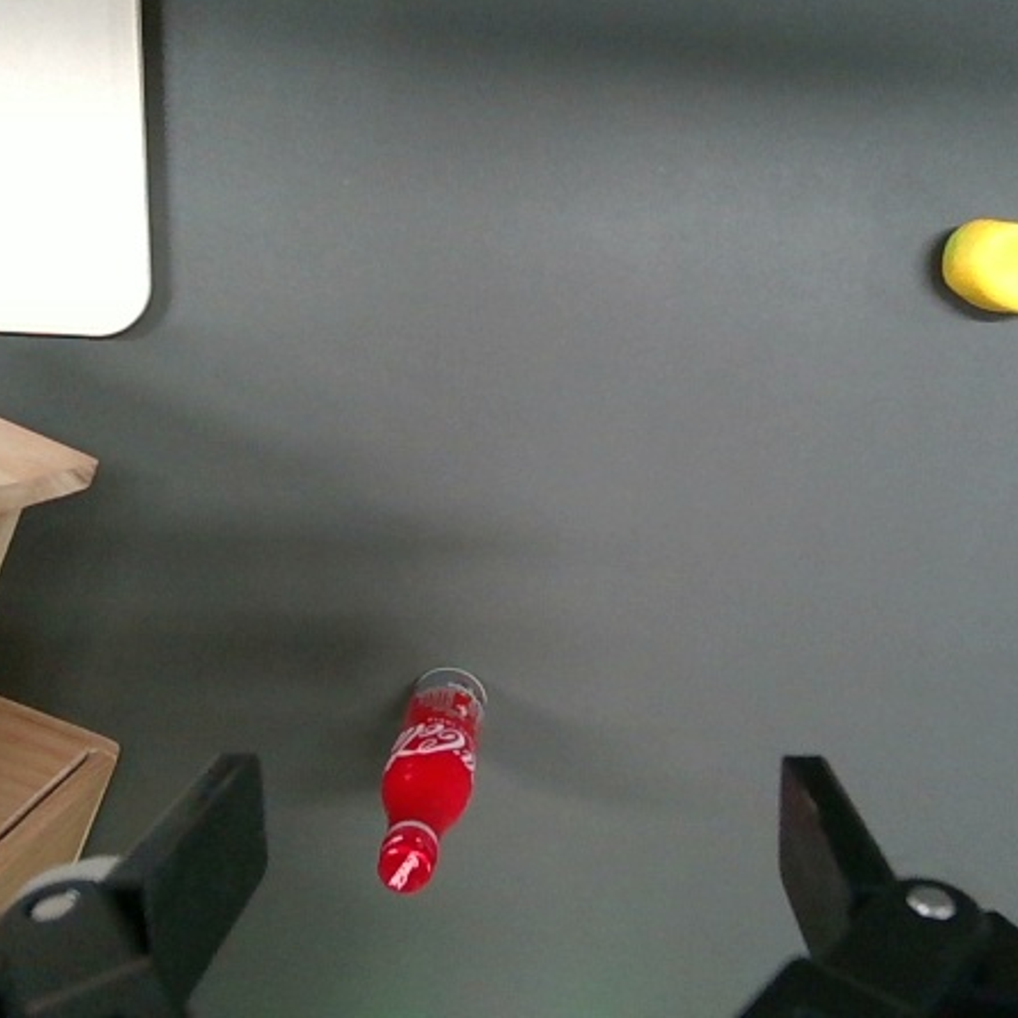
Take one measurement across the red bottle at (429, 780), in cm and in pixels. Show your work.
Physical size ~ 5.2 cm
Opposite edges: (383, 771), (472, 789)
Size in the image = sqrt((472 - 383)**2 + (789 - 771)**2) = 91 px
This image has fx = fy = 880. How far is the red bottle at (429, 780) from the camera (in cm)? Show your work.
Distance from the camera = focal length * physical size / size in the image = 880 * 5.2 / 91 = 50.3 cm
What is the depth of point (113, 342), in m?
0.565
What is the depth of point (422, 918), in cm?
64.7
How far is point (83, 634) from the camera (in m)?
0.601
